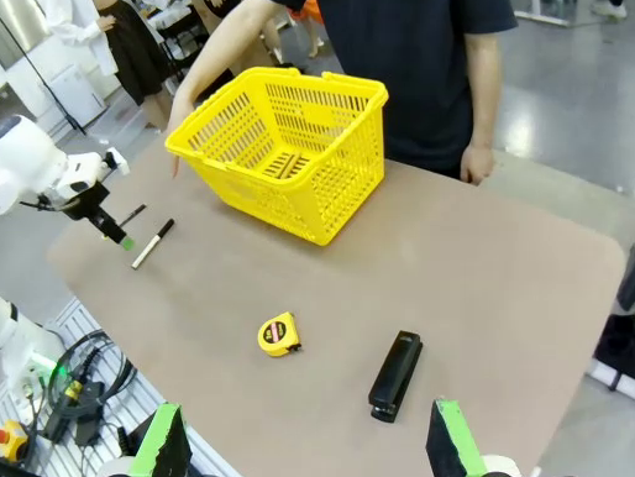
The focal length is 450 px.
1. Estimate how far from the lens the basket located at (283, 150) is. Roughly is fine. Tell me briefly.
Close to 967 millimeters.
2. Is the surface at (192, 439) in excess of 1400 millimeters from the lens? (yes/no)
no
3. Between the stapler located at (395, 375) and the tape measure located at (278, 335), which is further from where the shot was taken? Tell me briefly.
The tape measure is further away.
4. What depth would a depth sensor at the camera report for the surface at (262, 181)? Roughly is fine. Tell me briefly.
Around 637 millimeters.
